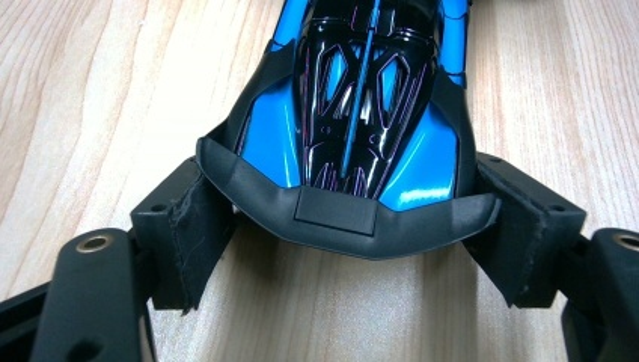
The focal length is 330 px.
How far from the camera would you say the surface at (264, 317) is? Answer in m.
0.093 m
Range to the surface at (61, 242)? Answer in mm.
102 mm
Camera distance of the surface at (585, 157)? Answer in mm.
116 mm
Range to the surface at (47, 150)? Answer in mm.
116 mm
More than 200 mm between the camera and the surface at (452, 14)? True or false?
false
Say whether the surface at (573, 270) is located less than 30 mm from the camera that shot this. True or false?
false
